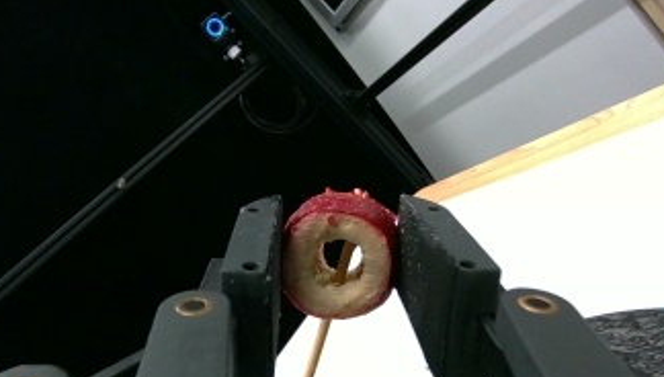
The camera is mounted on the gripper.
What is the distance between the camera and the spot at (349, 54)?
around 1794 millimetres
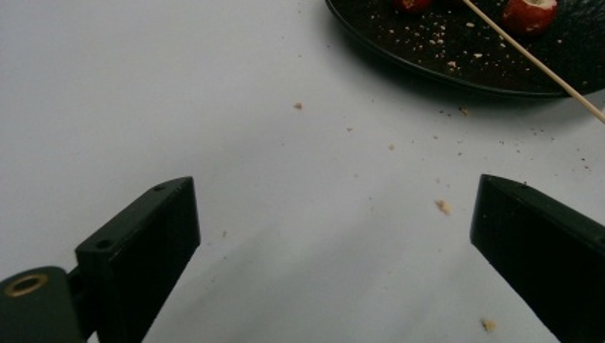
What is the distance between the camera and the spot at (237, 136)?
around 161 millimetres
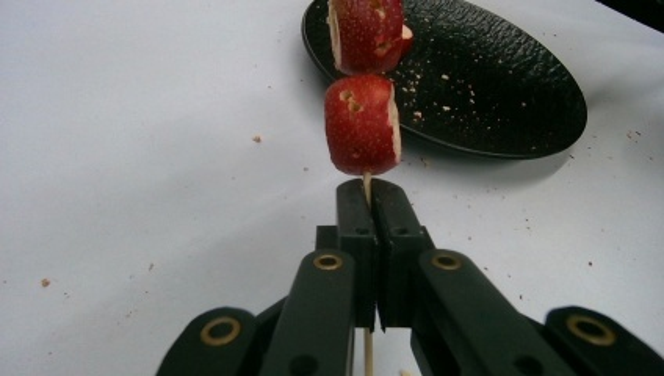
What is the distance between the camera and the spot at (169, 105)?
around 189 millimetres
